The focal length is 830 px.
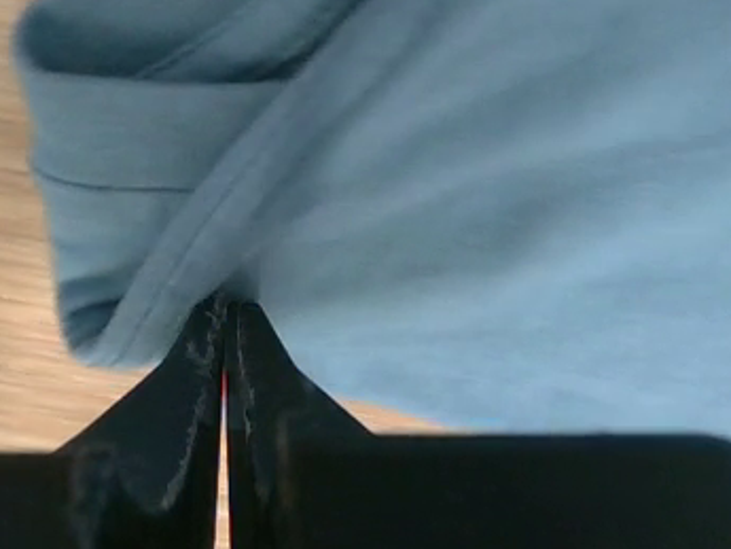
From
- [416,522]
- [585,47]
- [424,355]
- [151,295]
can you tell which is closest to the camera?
[416,522]

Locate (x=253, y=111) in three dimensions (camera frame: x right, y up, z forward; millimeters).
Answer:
(-16, 23, 118)

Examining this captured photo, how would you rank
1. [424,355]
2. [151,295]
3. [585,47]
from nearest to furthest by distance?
[585,47], [151,295], [424,355]

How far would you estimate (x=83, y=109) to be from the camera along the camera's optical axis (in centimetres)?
11.6

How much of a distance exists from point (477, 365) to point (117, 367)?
0.227ft

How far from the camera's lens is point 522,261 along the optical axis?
14.2cm

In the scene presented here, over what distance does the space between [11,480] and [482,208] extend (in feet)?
0.350

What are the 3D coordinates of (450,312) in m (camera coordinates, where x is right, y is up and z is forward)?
(0.015, -0.007, 0.151)

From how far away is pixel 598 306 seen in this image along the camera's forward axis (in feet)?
0.498

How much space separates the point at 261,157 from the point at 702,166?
0.064 m

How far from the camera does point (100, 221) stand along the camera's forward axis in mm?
132

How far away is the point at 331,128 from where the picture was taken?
120mm

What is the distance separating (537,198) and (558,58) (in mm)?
25

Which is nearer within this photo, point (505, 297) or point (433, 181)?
point (433, 181)

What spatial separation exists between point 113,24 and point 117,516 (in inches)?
3.46

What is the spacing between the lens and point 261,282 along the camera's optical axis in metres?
0.143

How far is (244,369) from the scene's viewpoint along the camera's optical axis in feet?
0.355

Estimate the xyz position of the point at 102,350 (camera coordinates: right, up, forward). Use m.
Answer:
(-0.049, -0.014, 0.153)

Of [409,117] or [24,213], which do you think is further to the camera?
[24,213]

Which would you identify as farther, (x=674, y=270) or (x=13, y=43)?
(x=674, y=270)

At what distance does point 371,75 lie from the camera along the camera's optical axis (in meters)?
0.113

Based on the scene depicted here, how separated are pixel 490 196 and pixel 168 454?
2.74 inches

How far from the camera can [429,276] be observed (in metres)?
0.144
